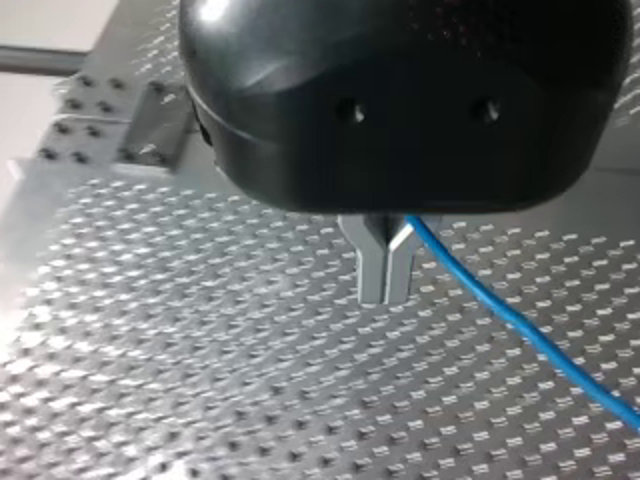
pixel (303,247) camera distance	45.9 cm
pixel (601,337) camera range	40.0 cm
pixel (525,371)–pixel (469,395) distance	4.2 cm
